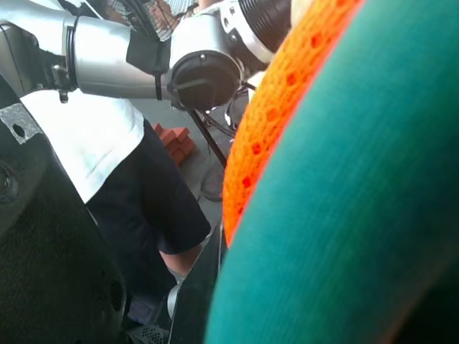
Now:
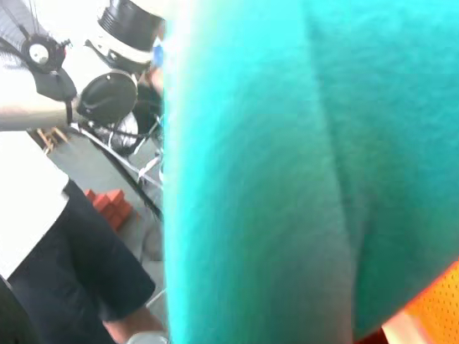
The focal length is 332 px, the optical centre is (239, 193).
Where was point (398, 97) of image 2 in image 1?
out of view
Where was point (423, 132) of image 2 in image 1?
out of view
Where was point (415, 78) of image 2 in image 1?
out of view
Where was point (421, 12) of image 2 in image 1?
out of view
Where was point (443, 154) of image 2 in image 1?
out of view
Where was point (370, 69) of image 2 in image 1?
out of view
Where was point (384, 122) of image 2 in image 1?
out of view
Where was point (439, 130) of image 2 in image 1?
out of view
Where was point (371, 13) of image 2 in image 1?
out of view
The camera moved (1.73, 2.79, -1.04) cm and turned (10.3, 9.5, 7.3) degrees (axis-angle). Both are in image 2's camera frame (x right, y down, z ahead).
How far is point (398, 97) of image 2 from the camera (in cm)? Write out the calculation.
Match in image 1: out of view, so can't triangulate
Depth by eye ≈ 6.5 cm
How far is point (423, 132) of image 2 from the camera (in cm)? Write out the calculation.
Match in image 1: out of view, so can't triangulate
Depth by eye ≈ 6.6 cm
